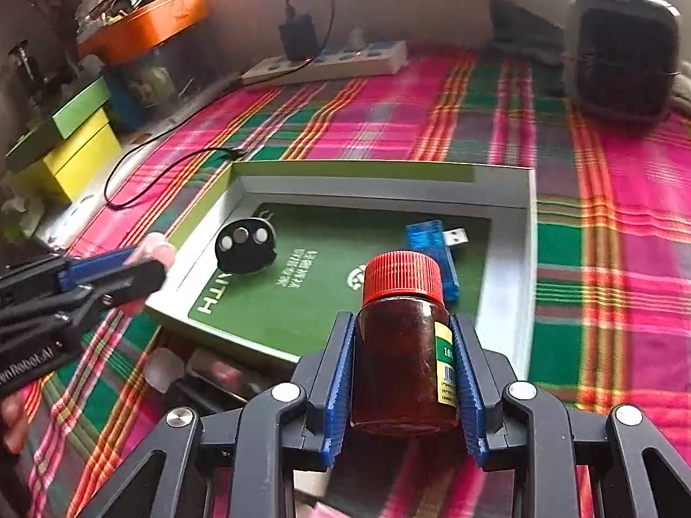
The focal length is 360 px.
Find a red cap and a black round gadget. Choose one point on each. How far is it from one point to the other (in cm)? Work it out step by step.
Red cap: pixel (399, 272), depth ≈ 11.6 cm
Black round gadget: pixel (244, 245), depth ≈ 22.8 cm
Offset across the image ≈ 10.6 cm
Depth offset = 22.8 - 11.6 = 11.2 cm
Straight-line distance = √(offset across the image² + depth offset²) = √(10.6² + 11.2²) = 15.4 cm
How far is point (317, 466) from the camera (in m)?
0.066
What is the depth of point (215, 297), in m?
0.223
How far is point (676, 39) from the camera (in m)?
0.215
